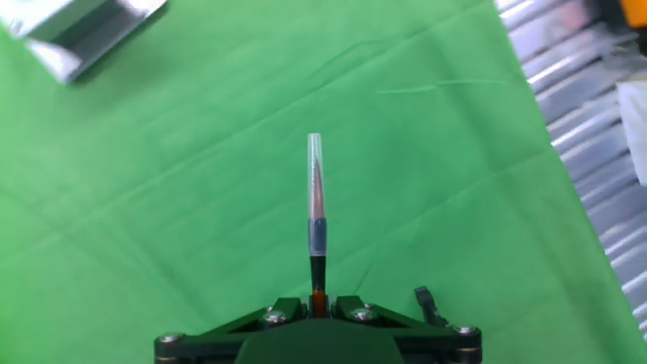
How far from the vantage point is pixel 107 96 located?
0.44 m

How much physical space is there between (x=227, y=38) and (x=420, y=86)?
206 millimetres

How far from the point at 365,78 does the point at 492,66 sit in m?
0.14

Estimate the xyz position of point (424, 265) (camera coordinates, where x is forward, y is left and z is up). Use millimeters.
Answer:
(526, -112, -101)

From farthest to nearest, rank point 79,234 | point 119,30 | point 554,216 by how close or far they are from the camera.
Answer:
point 554,216
point 79,234
point 119,30

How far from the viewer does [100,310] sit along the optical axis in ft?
1.56

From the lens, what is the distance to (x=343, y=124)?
487mm

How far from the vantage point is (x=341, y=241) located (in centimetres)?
50.6

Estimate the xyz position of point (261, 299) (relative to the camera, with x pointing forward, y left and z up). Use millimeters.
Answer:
(502, 72, -134)

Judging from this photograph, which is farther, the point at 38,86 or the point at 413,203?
the point at 413,203

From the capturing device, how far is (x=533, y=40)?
0.51m

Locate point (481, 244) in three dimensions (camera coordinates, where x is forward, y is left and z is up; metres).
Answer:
(0.533, -0.181, -0.077)

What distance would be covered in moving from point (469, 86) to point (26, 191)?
46.4 centimetres

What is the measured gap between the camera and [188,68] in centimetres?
45.3

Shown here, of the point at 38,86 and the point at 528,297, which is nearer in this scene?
the point at 38,86

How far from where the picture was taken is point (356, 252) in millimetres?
511

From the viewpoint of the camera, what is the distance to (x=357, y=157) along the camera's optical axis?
0.49 metres

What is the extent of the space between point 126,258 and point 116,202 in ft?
0.19

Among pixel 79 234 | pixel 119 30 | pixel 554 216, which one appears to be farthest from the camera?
pixel 554 216

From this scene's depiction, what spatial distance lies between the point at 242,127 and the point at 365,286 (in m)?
0.22

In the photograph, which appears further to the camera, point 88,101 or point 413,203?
point 413,203

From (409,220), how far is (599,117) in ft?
0.83

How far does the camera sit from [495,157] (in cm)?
51.4
